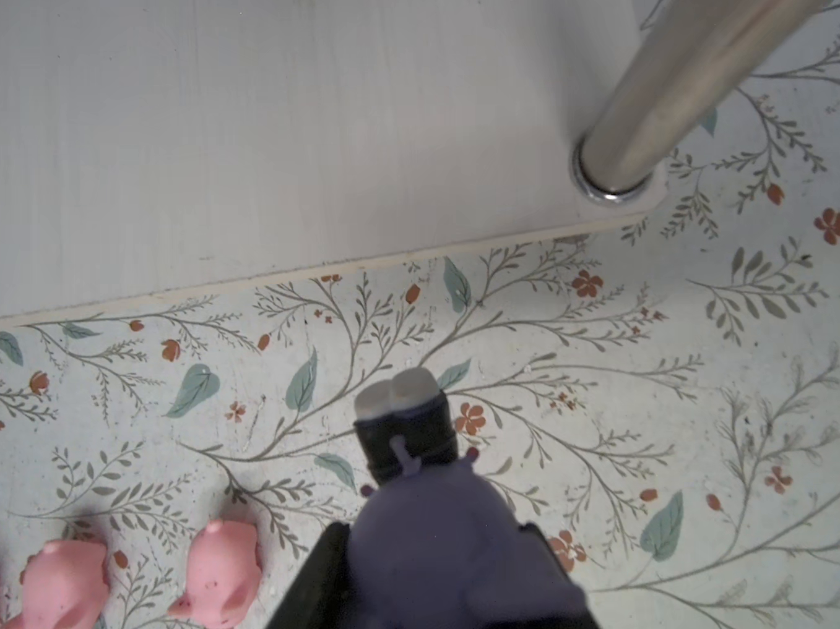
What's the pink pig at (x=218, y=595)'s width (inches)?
roughly 1.3 in
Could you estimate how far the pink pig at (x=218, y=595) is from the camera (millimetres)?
roughly 191 mm
